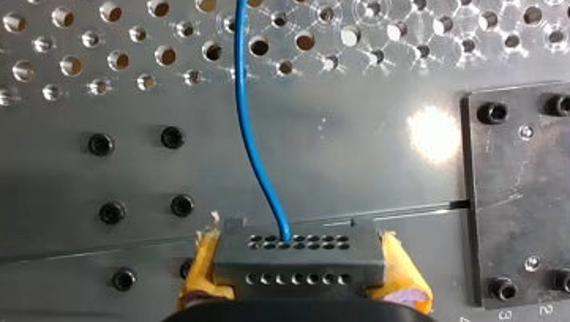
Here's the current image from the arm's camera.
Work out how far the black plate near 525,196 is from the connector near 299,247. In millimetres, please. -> 141 millimetres.
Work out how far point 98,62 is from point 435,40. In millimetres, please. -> 145 millimetres.
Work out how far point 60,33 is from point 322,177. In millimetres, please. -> 127 millimetres.
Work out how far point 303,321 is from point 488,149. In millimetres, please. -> 161 millimetres.
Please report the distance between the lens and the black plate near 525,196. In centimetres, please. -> 21.2 centimetres.
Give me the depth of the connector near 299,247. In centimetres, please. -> 11.8 centimetres.
